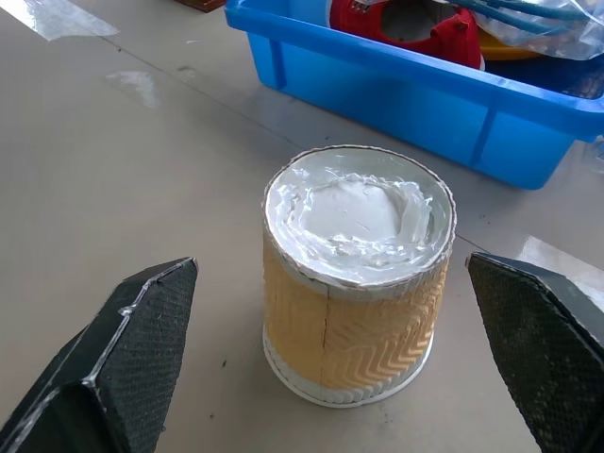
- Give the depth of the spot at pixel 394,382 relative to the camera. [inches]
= 5.7
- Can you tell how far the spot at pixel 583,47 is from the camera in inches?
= 7.7
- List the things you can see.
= Cylinder, blue bin with items inside, clear tape, black gripper fingers
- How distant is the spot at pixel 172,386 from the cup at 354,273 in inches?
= 2.1
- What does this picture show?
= An upright cylinder with a tan, ridged side and a whitish top stands on a grey surface between two black gripper fingers, with a blue plastic bin behind it.
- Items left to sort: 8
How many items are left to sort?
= There are 8 items left to sort.
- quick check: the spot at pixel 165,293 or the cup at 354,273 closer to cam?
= spot at pixel 165,293
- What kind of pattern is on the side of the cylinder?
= It has a raised zigzag pattern.
